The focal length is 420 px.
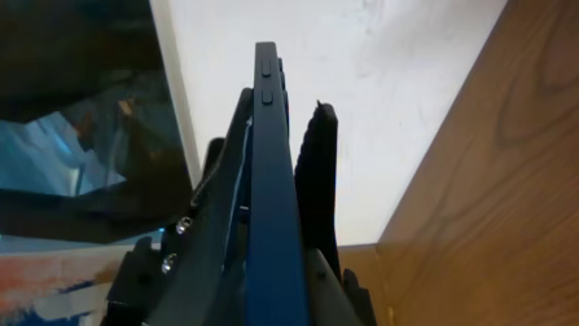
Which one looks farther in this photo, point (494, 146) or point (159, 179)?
point (159, 179)

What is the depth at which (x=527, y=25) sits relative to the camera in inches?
16.08

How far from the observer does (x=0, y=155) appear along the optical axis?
0.64 meters

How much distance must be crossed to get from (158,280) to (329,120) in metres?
0.10

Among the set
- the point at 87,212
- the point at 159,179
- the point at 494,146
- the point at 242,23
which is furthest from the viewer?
the point at 87,212

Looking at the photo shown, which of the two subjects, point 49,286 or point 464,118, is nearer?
point 464,118

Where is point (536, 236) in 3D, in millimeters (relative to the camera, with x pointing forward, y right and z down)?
(432, 244, 72)

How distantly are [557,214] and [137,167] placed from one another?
1.942ft

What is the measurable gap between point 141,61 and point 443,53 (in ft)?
1.20

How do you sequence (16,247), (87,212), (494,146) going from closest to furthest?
(494,146) < (87,212) < (16,247)

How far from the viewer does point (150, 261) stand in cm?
17.3

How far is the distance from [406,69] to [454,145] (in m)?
0.14

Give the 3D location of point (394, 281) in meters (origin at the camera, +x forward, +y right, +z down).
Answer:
(0.836, 0.201, 0.227)

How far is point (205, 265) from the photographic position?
0.12 m

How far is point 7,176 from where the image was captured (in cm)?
68.1

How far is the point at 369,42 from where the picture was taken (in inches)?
18.01

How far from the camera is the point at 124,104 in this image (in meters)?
0.58

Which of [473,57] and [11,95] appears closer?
[473,57]

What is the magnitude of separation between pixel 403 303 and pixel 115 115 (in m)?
0.60

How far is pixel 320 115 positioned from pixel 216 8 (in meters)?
0.32

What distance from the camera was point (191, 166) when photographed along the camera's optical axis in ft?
2.19

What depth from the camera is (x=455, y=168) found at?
1.887 feet

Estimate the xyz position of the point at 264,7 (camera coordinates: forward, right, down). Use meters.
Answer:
(0.405, -0.024, -0.154)
